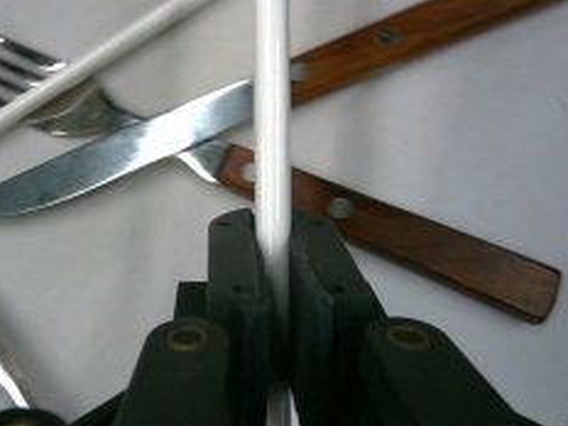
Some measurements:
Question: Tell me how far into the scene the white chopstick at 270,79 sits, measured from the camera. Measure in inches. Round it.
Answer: 4 in

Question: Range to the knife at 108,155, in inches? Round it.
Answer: 6 in

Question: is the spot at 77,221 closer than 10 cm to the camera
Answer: nope

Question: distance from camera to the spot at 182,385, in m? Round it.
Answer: 0.06 m

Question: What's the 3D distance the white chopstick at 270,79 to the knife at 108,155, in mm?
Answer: 84 mm

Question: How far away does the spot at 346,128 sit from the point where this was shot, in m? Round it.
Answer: 0.17 m

